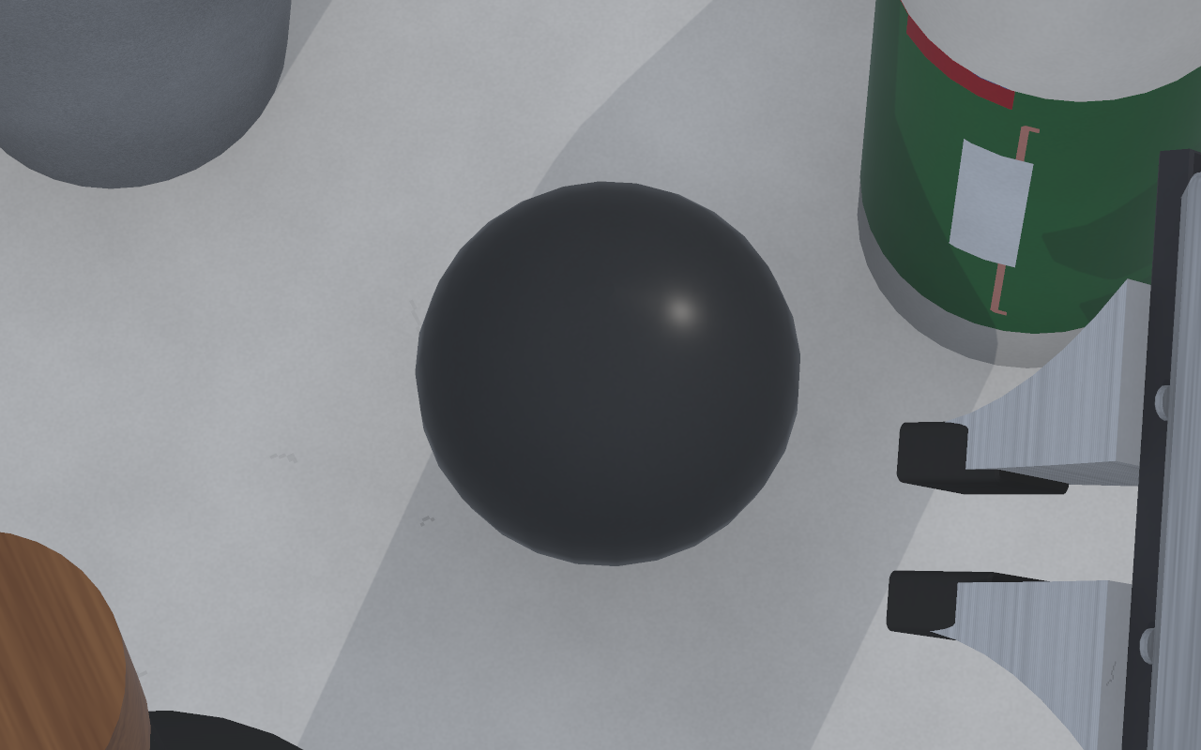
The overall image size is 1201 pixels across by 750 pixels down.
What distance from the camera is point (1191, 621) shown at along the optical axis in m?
0.504

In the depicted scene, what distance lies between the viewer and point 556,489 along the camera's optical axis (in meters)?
0.617

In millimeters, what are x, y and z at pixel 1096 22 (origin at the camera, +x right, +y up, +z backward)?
(76, 54, -568)

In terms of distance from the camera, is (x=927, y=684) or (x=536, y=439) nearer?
(x=536, y=439)

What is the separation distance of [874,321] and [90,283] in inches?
5.74

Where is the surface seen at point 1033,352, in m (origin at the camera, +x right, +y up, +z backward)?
(0.079, 0.004, -0.672)

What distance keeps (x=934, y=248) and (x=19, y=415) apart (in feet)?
0.558

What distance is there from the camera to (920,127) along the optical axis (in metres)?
0.618

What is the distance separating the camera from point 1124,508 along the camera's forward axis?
0.666 m

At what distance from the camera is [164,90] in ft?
2.156

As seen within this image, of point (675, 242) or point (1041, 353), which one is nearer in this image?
point (675, 242)

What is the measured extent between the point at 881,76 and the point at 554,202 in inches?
2.33

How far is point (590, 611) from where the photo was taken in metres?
0.660

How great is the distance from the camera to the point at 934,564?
0.662 m

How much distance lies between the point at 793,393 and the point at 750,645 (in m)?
0.051

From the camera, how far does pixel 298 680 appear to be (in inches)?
25.83

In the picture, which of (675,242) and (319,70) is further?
(319,70)
